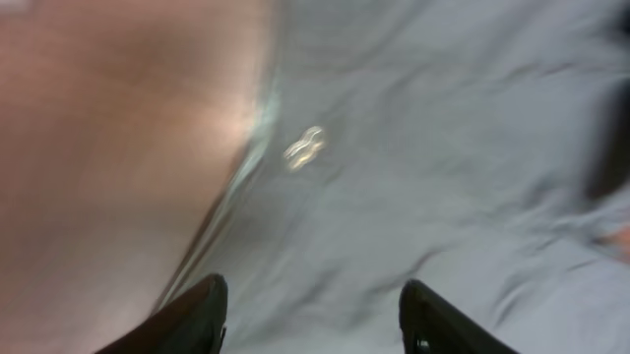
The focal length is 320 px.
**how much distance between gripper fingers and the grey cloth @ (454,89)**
The straight-line distance between the gripper tips and the grey cloth @ (454,89) is 0.190 m.

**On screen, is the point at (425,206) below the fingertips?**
No.

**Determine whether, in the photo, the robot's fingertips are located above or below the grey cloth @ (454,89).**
In the photo, the robot's fingertips are below the grey cloth @ (454,89).

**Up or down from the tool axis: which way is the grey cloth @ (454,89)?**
To aim directly at the grey cloth @ (454,89), the end effector must shift, in its own frame, up.

